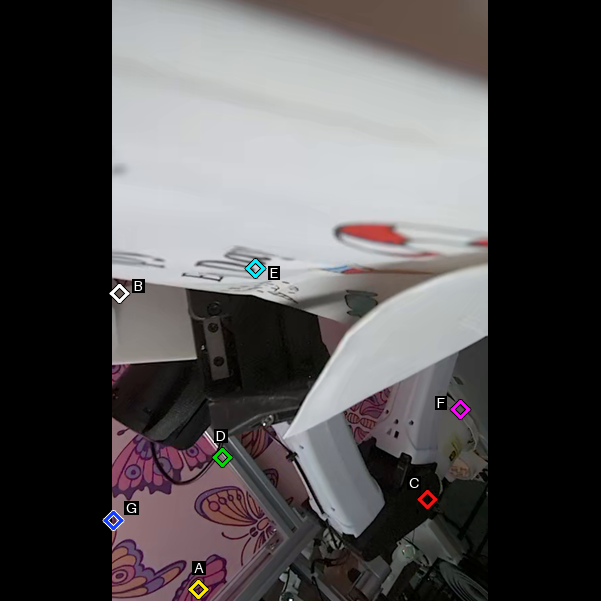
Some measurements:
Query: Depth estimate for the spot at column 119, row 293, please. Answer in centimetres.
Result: 24.9 centimeters
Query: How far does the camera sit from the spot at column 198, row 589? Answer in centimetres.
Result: 70.6 centimeters
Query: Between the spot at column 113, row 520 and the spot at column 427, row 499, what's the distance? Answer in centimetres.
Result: 40.6 centimeters
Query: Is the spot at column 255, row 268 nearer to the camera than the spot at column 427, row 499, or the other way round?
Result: The spot at column 255, row 268
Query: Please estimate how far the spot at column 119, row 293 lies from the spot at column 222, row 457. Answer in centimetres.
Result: 54.7 centimeters
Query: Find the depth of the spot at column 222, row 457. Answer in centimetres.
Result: 73.8 centimeters
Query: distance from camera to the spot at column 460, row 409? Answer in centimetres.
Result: 92.4 centimeters
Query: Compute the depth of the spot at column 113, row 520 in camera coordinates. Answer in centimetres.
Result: 67.0 centimeters
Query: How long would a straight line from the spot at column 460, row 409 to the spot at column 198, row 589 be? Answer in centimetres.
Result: 52.8 centimeters
